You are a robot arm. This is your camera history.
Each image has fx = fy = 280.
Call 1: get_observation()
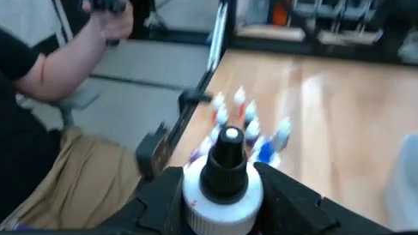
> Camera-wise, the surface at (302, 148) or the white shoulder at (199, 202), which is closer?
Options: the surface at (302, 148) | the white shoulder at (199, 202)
the white shoulder at (199, 202)
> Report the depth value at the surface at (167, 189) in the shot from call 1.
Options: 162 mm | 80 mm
80 mm
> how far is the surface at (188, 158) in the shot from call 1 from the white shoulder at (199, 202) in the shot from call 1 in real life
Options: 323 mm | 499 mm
323 mm
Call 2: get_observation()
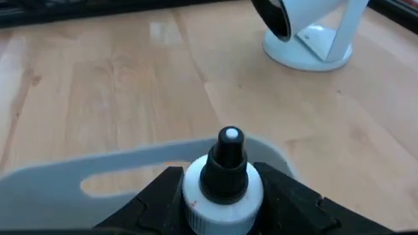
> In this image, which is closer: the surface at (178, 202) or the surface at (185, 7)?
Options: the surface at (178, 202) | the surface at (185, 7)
the surface at (178, 202)
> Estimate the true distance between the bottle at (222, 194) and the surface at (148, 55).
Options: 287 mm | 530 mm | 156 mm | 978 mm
287 mm
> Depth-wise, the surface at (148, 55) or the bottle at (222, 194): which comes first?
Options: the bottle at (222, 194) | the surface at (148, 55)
the bottle at (222, 194)
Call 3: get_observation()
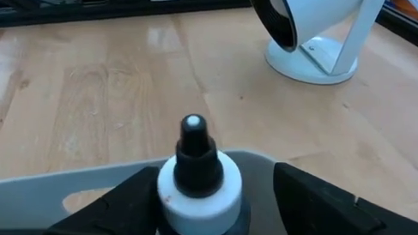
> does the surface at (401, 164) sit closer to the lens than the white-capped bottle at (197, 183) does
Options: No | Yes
No
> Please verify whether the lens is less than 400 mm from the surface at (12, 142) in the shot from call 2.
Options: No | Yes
Yes
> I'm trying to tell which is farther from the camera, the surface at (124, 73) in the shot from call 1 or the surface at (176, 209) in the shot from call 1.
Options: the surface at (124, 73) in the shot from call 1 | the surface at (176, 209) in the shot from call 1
the surface at (124, 73) in the shot from call 1
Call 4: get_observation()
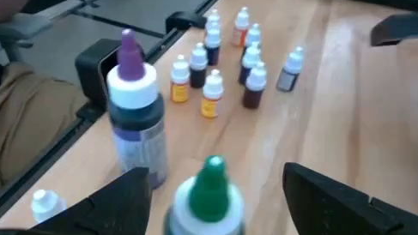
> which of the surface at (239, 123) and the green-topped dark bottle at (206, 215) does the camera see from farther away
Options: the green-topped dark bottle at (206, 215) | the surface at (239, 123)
the surface at (239, 123)
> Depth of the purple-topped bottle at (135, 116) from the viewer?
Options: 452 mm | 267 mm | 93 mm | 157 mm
157 mm
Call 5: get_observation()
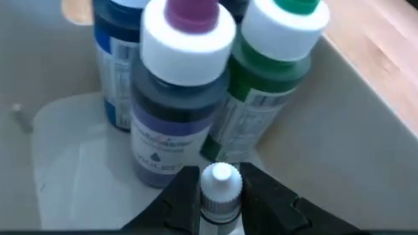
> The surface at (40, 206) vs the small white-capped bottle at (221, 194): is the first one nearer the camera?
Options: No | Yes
No
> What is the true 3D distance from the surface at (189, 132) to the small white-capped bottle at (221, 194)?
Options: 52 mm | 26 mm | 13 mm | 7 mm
26 mm
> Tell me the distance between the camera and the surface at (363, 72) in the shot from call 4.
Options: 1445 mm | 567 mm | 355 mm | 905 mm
355 mm
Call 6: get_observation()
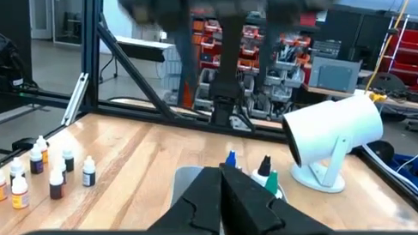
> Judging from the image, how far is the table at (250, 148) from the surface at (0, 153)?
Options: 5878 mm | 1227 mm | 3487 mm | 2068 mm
2068 mm
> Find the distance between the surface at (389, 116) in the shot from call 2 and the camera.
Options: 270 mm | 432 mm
270 mm
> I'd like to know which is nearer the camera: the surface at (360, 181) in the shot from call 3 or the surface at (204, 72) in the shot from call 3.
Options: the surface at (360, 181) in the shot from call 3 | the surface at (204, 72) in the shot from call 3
the surface at (360, 181) in the shot from call 3
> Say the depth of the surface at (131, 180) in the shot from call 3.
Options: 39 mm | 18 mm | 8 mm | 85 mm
85 mm
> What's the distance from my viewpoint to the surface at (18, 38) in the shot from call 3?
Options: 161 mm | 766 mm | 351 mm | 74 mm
351 mm
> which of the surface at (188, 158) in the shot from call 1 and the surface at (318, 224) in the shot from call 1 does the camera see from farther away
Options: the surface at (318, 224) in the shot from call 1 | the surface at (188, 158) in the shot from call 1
the surface at (188, 158) in the shot from call 1
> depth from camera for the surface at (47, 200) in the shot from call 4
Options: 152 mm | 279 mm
152 mm
